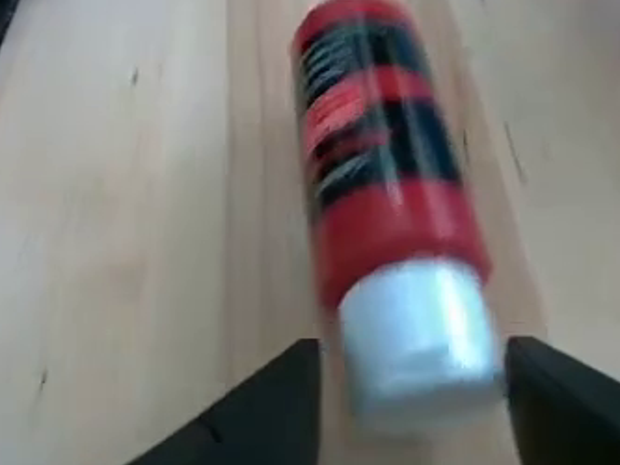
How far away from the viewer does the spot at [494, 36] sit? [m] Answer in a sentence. The camera is 0.19 m from the spot at [494, 36].
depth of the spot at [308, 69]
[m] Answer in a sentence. The spot at [308, 69] sits about 0.14 m away.
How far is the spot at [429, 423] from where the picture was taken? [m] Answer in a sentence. The camera is 0.10 m from the spot at [429, 423].
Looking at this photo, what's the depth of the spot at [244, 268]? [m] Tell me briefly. Somewhere near 0.14 m.
